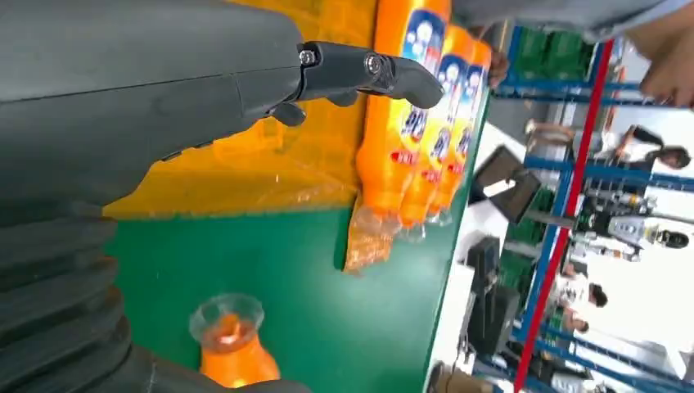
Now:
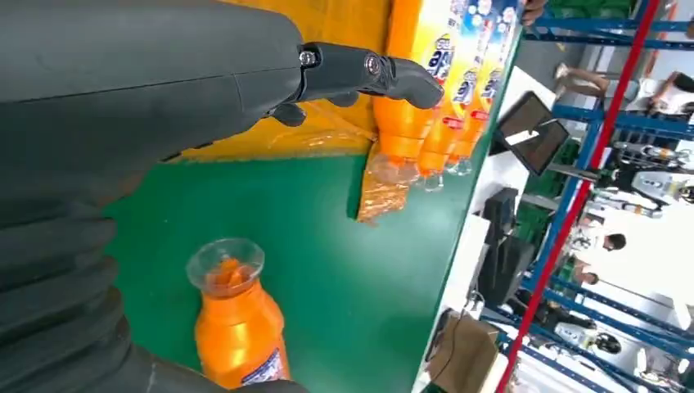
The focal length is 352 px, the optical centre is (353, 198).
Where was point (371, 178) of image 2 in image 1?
[357, 230]
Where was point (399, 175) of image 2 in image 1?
[383, 227]
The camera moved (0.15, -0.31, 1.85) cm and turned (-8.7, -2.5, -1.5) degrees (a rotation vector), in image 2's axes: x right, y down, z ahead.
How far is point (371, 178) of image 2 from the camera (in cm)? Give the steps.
Same point in image 1: (357, 230)
Lens distortion: small
Corrected for the turn = (357, 230) rotated by (8.7, 2.5, 1.5) degrees = (372, 177)
Disparity in x = 372 − 371 = 1 px, too small to triangulate
Depth by eye ≈ 45.6 cm
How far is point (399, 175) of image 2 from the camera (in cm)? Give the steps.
Same point in image 1: (383, 227)
Lens distortion: small
Corrected for the turn = (383, 227) rotated by (8.7, 2.5, 1.5) degrees = (398, 174)
Disparity in x = 398 − 399 = -1 px, too small to triangulate
Depth by eye ≈ 42.6 cm
